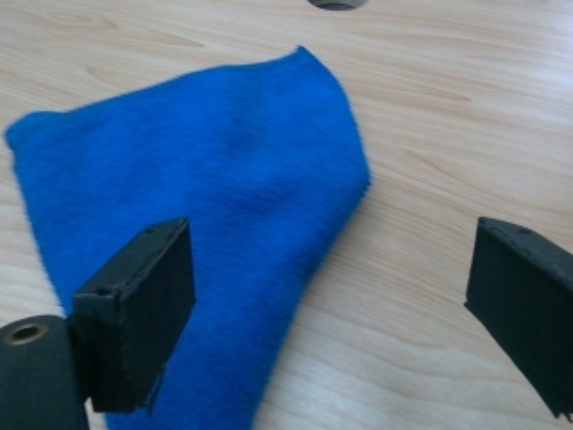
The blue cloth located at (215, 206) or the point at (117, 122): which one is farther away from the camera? The point at (117, 122)
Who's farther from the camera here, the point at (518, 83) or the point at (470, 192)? The point at (518, 83)
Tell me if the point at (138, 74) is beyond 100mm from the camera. Yes
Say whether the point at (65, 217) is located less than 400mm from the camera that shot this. Yes
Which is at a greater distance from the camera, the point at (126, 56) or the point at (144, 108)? The point at (126, 56)
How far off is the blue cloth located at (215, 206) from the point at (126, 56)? 153mm
